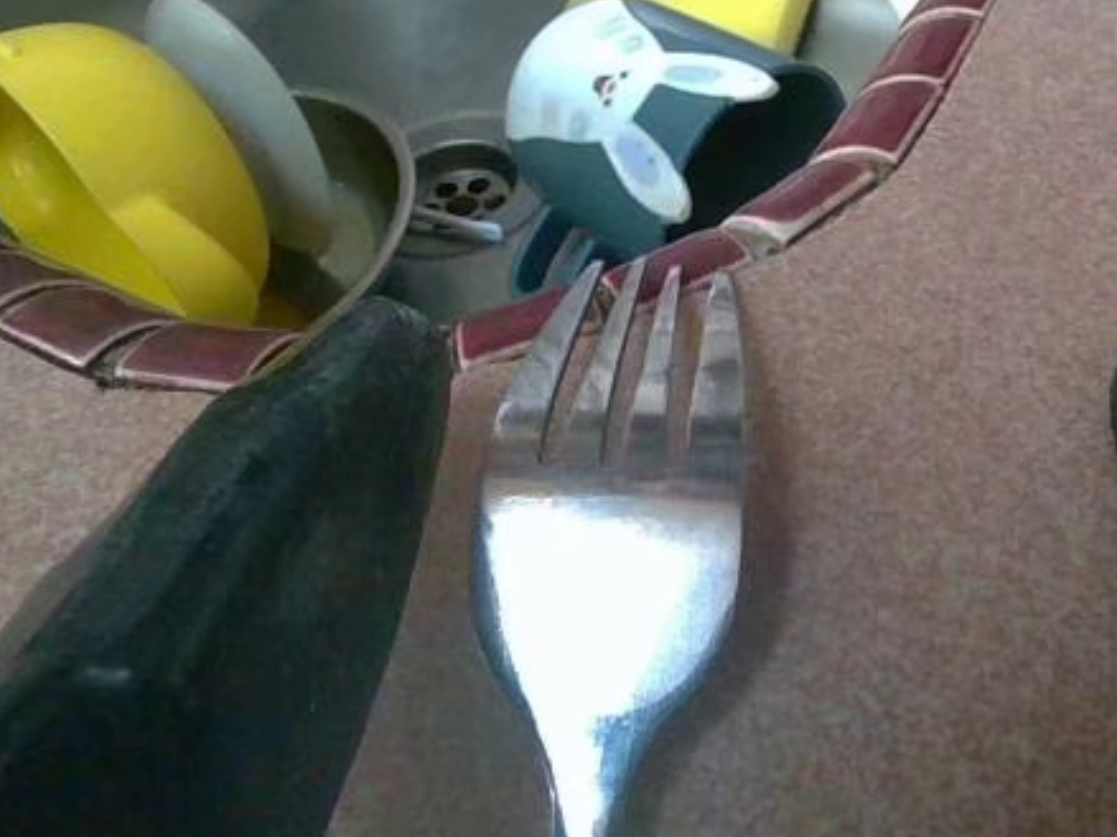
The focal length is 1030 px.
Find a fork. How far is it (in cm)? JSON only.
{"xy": [604, 566], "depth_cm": 8.9}
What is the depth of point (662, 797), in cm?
8.5
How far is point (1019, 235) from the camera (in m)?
0.12
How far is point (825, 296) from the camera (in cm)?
12.0
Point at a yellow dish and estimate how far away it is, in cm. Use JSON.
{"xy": [90, 146], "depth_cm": 26.3}
